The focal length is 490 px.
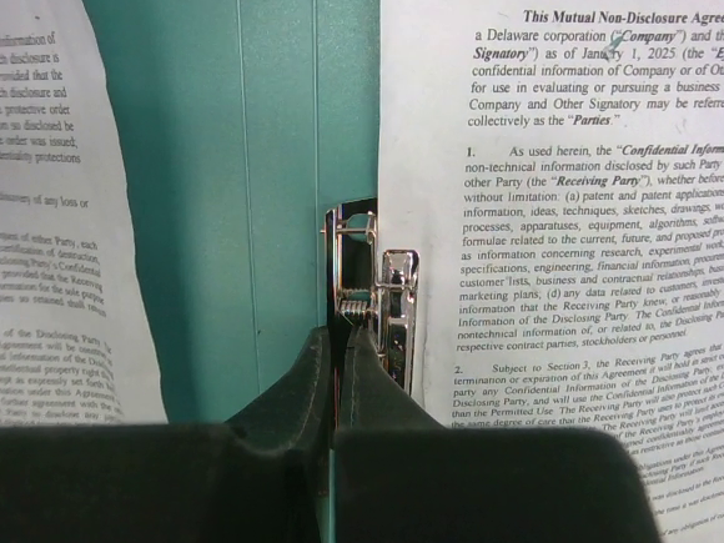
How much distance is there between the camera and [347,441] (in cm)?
3.4

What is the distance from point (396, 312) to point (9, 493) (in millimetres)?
122

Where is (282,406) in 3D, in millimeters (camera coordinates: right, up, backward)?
(-14, -24, -88)

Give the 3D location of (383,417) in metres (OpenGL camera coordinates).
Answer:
(0.004, -0.024, -0.082)

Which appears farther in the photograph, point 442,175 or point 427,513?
point 442,175

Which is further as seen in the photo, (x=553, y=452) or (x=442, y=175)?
(x=442, y=175)

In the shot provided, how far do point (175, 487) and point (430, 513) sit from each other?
0.054 ft

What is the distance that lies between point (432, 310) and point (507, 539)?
129mm

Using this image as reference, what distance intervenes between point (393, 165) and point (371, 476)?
122 millimetres

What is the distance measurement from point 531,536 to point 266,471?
2.4 cm

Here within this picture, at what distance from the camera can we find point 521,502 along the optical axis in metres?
0.030

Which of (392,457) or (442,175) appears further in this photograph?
(442,175)

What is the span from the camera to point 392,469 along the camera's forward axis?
0.104 ft

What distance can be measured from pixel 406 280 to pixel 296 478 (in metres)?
0.100

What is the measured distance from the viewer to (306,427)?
7.7 cm

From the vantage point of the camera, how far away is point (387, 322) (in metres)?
0.148

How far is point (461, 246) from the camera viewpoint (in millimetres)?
152

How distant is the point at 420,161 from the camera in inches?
5.66

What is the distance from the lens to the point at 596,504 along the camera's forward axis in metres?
0.030

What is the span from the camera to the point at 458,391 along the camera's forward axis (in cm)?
16.2

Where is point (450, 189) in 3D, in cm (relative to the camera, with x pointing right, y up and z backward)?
(2.6, 2.5, -14.6)
